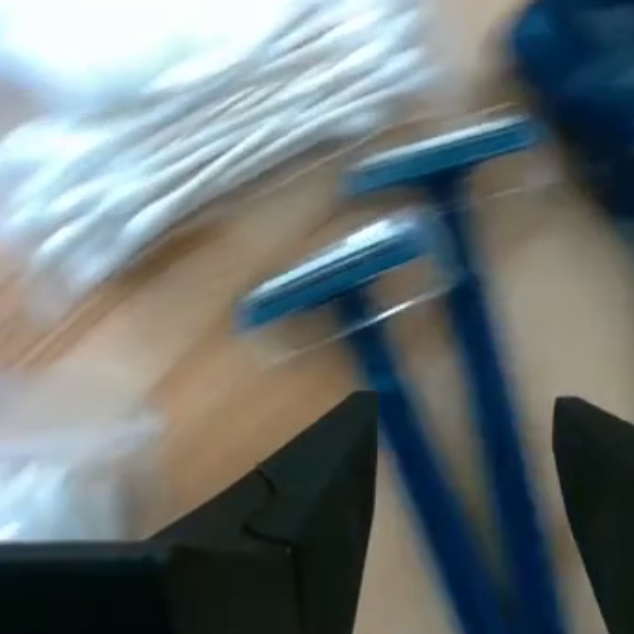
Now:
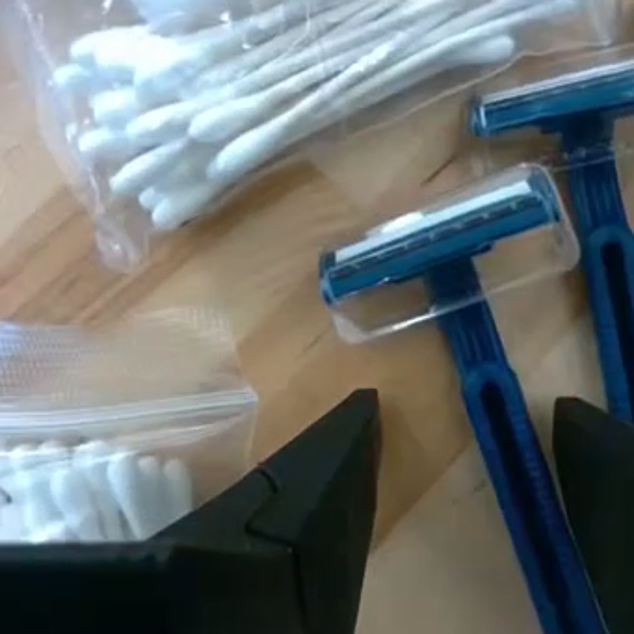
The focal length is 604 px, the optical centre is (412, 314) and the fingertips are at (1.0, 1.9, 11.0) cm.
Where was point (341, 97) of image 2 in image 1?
[232, 169]
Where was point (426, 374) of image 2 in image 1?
[326, 393]
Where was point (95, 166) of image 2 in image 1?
[22, 238]
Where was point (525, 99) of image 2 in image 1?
[390, 163]
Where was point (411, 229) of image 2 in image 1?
[316, 265]
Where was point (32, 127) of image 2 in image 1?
out of view
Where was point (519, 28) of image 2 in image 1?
[378, 105]
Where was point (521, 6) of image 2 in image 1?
[378, 87]
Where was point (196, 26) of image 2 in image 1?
[104, 122]
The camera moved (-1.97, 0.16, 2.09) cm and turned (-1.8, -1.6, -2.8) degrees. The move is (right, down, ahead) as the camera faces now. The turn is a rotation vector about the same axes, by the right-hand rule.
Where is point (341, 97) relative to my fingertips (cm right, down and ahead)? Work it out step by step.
Same point in image 1: (232, 169)
Lens distortion: small
Without the rotation = (232, 169) rotated by (1.8, 1.6, 2.8) degrees = (257, 142)
Parallax in x = 257 − 341 = -84 px
Pixels from centre = 257 − 412 = -155 px
Depth = (focal length × move right − pixels from centre × move ahead) ÷ parallax = (604 × (-1.97) − (-155) × 2.09) ÷ (-84) = (-1189.88 − (-323.95)) ÷ (-84) = -865.93 ÷ (-84) = 10.3 cm
Right of the camera = (x − centre x) × depth ÷ focal length = (341 − 412) × 10.3 ÷ 604 = -1.2 cm
Down from the camera = (y − centre y) × depth ÷ focal length = (97 − 314) × 10.3 ÷ 604 = -3.7 cm
From the fingertips = (right, down, depth) − fingertips = (-1.2, -3.7, 10.3) − (1.0, 1.9, 11.0) = (-2.2, -5.6, -0.7) cm
If I closed now, would that point be between the fingertips? no
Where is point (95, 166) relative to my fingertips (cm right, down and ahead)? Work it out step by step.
Same point in image 1: (22, 238)
Lens distortion: small
Without the rotation = (22, 238) rotated by (1.8, 1.6, 2.8) degrees = (48, 202)
Parallax in x = 48 − 95 = -47 px
Pixels from centre = 48 − 412 = -364 px
Depth = (focal length × move right − pixels from centre × move ahead) ÷ parallax = (604 × (-1.97) − (-364) × 2.09) ÷ (-47) = (-1189.88 − (-760.76)) ÷ (-47) = -429.12 ÷ (-47) = 9.1 cm
Right of the camera = (x − centre x) × depth ÷ focal length = (95 − 412) × 9.1 ÷ 604 = -4.8 cm
Down from the camera = (y − centre y) × depth ÷ focal length = (166 − 314) × 9.1 ÷ 604 = -2.2 cm
From the fingertips = (right, down, depth) − fingertips = (-4.8, -2.2, 9.1) − (1.0, 1.9, 11.0) = (-5.8, -4.1, -1.9) cm
If I closed now, would that point be between the fingertips? no
